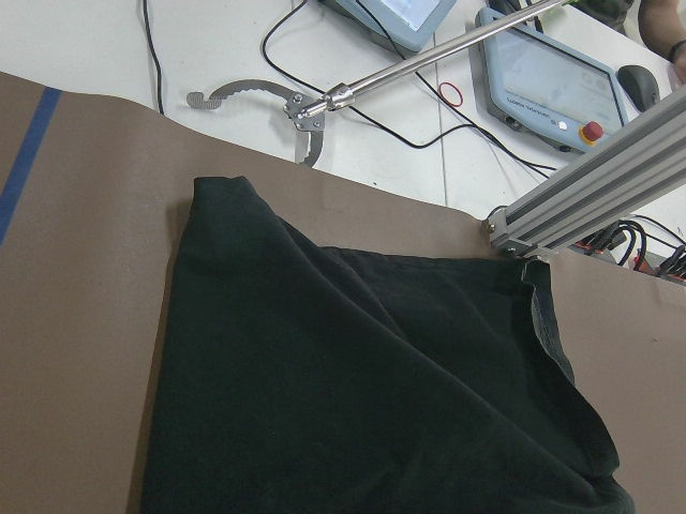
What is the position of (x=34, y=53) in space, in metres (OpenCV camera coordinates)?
(-0.283, -0.190, 0.455)

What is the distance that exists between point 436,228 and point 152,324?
25.1 centimetres

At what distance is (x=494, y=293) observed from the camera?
1.454 feet

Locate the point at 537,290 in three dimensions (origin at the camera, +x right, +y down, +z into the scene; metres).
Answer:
(0.177, 0.028, 0.454)

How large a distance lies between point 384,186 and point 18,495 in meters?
0.446

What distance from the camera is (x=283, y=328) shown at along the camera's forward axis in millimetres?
336

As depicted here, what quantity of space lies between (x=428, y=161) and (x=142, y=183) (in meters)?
0.391

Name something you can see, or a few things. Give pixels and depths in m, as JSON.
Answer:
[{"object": "aluminium post", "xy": [579, 193], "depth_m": 0.379}, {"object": "shirt", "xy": [354, 397], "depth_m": 0.340}]

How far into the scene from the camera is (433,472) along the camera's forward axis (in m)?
0.345

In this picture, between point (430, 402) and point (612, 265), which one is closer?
point (430, 402)

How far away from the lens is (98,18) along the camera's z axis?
1.641ft

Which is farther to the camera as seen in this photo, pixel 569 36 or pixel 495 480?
pixel 569 36

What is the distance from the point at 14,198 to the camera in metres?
0.298

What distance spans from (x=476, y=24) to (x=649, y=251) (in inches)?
17.49

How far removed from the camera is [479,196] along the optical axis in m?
0.649

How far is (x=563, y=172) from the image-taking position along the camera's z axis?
397mm

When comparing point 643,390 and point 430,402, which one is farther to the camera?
point 643,390

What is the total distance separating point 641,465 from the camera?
43.8cm
